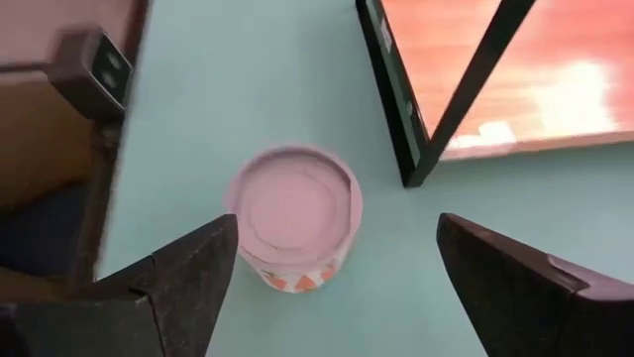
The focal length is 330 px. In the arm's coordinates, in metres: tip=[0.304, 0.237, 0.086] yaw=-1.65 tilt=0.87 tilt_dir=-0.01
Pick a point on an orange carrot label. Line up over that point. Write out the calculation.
Orange carrot label: pixel (304, 283)
Going straight down, the gripper lands at: (345, 272)
Error right in the picture ≈ -0.019 m
Error up in the picture ≈ -0.006 m
Picture right, in the arm's axes = (cos(yaw), sin(yaw)) = (cos(-1.65), sin(-1.65)) = (-0.079, -0.997)
Picture up, in the arm's axes = (-sin(yaw), cos(yaw)) = (0.997, -0.079)
Move = error right · picture right + error up · picture up = -0.019 · (-0.079, -0.997) + (-0.006) · (0.997, -0.079) = (-0.004, 0.019) m
Goal = tip + move = (0.304, 0.237) + (-0.004, 0.019) = (0.300, 0.256) m
Length of the move = √((-0.004)² + 0.019²) = 0.019 m
Lined up before the move (within 0.02 m)? 0.019 < 0.02, so yes
